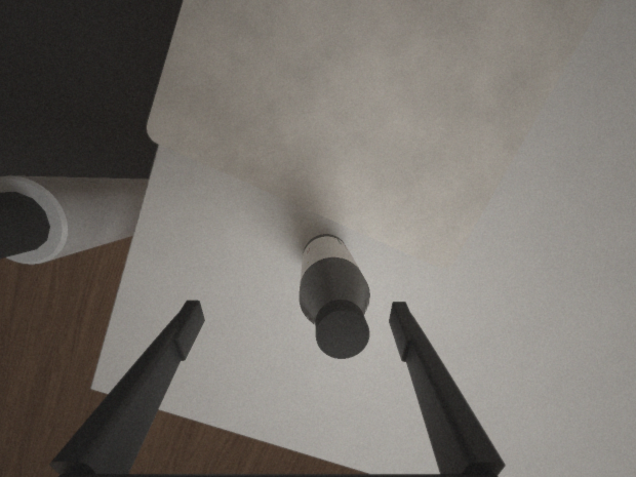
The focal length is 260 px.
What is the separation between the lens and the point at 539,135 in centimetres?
27.4

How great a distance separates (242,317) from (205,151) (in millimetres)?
191

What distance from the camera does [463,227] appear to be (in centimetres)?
29.1

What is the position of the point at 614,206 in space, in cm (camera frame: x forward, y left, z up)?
(29.3, -33.6, 3.5)

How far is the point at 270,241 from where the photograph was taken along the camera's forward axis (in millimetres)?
288

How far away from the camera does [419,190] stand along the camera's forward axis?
0.922 feet

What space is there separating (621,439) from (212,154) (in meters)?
0.660

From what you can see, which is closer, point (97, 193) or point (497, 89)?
point (497, 89)

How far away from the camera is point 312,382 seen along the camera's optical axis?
32.8 centimetres

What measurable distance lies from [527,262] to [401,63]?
26.4cm

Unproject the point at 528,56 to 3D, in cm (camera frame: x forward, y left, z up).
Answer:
(25.7, -21.0, 18.1)

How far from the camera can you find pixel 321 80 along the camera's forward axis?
0.255m

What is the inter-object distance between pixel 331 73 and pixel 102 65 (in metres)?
0.598

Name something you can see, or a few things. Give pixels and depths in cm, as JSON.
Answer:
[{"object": "bottle", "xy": [332, 291], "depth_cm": 16.1}]

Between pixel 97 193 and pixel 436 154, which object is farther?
pixel 97 193

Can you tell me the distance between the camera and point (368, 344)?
31.9 cm

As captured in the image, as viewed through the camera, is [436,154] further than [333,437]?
No

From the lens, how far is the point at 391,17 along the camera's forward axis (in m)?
0.246
